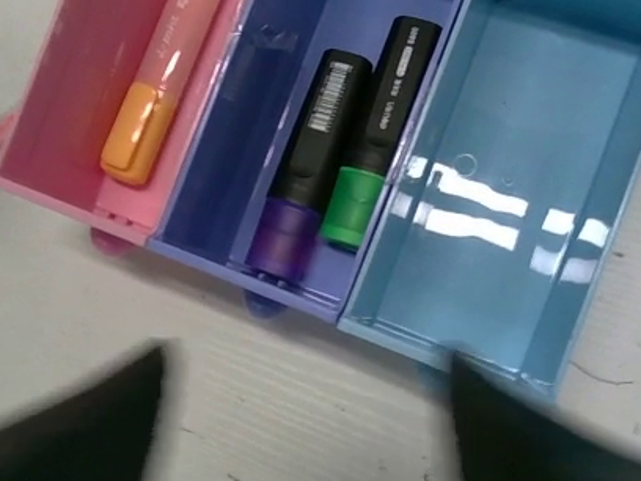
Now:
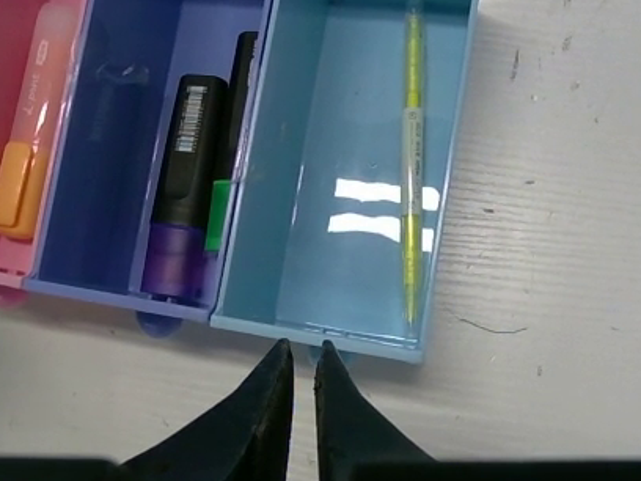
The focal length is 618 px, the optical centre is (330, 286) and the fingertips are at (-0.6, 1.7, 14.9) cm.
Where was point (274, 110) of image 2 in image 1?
[436, 111]
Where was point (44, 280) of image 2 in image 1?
[165, 242]
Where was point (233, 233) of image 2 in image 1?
[376, 235]
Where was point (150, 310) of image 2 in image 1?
[260, 292]
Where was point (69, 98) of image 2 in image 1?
[227, 57]
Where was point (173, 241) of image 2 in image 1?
[287, 219]
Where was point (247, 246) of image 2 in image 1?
[383, 248]
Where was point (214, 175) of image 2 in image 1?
[343, 160]
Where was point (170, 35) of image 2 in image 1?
[320, 3]
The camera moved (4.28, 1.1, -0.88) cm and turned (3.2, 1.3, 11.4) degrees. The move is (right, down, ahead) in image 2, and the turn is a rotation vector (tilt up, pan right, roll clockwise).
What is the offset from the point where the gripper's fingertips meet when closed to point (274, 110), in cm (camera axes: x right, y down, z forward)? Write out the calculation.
In image 1: (436, 111)
Lens distortion: small
Without the rotation = (436, 111) rotated by (-3.2, -1.3, -11.4) degrees = (388, 132)
Parallax in x = 388 - 274 = 114 px
Pixels from centre = 388 - 330 = 58 px
Depth = (focal length * move right - pixels from centre * move ahead) / parallax = (618 * 4.28 - 58 * (-0.88)) / 114 = (2645.04 - (-51.04)) / 114 = 2696.08 / 114 = 23.6 cm
Right of the camera = (x - centre x) * depth / focal length = (274 - 330) * 23.6 / 618 = -2.1 cm
Down from the camera = (y - centre y) * depth / focal length = (110 - 286) * 23.6 / 618 = -6.7 cm
From the fingertips = (right, down, depth) - fingertips = (-2.1, -6.7, 23.6) - (-0.6, 1.7, 14.9) = (-1.5, -8.4, 8.7) cm
Between the fingers? no
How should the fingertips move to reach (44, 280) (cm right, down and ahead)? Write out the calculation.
In image 1: (165, 242)
Lens distortion: small
Without the rotation = (165, 242) rotated by (-3.2, -1.3, -11.4) degrees = (148, 311)
Parallax in x = 148 - 44 = 104 px
Pixels from centre = 148 - 330 = -182 px
Depth = (focal length * move right - pixels from centre * move ahead) / parallax = (618 * 4.28 - (-182) * (-0.88)) / 104 = (2645.04 - 160.16) / 104 = 2484.88 / 104 = 23.9 cm
Right of the camera = (x - centre x) * depth / focal length = (44 - 330) * 23.9 / 618 = -11.1 cm
Down from the camera = (y - centre y) * depth / focal length = (280 - 286) * 23.9 / 618 = -0.2 cm
From the fingertips = (right, down, depth) - fingertips = (-11.1, -0.2, 23.9) - (-0.6, 1.7, 14.9) = (-10.5, -1.9, 9.0) cm
Between the fingers? no
